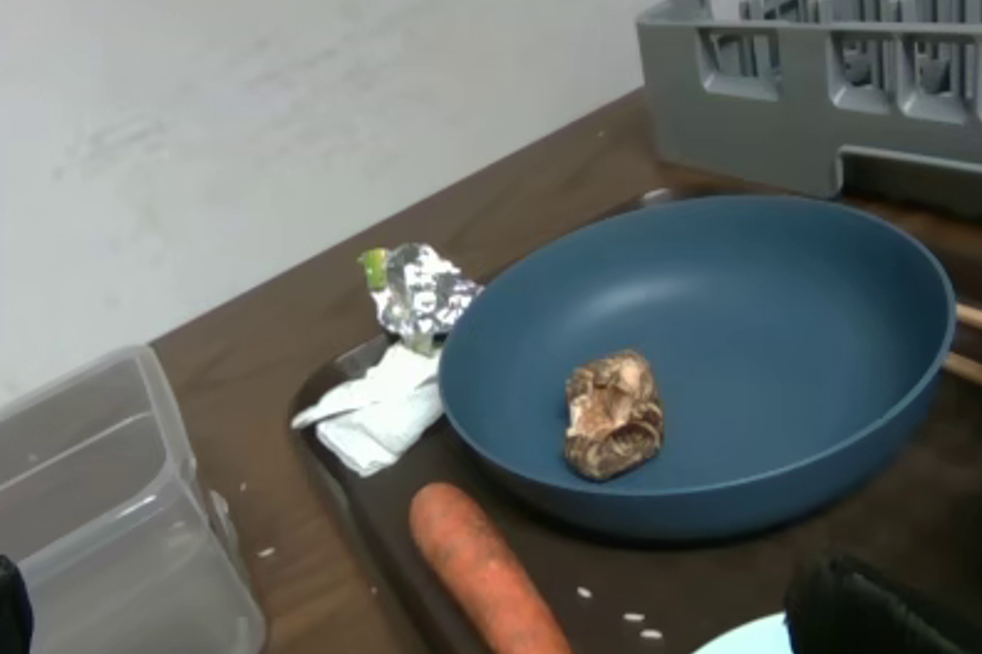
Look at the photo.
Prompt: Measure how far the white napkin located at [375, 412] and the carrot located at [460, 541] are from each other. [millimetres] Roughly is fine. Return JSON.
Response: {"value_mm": 120}

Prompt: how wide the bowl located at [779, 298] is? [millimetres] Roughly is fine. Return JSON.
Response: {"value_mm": 187}

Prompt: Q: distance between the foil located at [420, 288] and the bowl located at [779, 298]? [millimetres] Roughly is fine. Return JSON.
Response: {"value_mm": 190}

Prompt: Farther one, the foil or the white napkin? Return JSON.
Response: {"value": "foil"}

